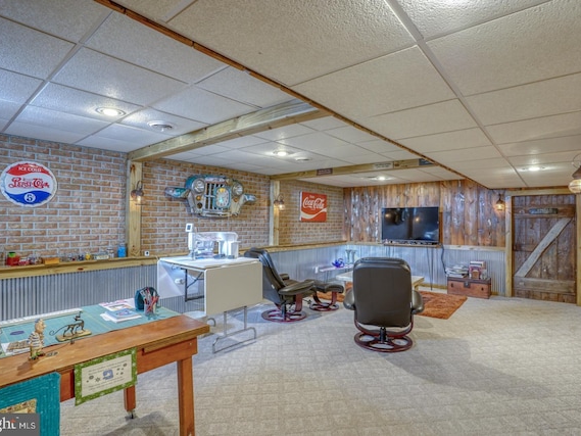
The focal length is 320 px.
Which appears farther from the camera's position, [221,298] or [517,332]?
[517,332]

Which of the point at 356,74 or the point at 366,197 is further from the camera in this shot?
the point at 366,197

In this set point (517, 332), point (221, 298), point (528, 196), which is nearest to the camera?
point (221, 298)

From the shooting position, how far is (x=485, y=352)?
339 centimetres

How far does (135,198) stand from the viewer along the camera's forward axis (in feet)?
13.9

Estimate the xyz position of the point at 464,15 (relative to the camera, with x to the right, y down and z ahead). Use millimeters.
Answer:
(615, -715, 1110)

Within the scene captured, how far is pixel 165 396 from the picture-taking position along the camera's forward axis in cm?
259

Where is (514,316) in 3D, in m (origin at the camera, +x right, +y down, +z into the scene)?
(3.42, 1.50, 4.79)

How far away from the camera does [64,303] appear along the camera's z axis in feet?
11.9

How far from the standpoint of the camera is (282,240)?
21.7 feet

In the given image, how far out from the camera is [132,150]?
13.7 ft

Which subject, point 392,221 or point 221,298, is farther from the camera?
point 392,221

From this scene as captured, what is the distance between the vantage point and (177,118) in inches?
112

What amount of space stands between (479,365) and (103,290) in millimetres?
4276

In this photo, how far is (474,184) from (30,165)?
7.30 m

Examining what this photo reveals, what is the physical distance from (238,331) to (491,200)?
5.58 m

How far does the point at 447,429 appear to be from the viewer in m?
2.16

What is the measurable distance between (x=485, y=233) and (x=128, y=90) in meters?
6.69

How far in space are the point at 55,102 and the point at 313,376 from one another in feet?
10.2

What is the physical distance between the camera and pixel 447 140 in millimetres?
2820

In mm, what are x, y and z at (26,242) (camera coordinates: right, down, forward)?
(-2896, 269, 3531)

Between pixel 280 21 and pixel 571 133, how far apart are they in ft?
8.59

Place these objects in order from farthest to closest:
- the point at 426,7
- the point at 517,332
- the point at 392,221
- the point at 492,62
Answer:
the point at 392,221 → the point at 517,332 → the point at 492,62 → the point at 426,7
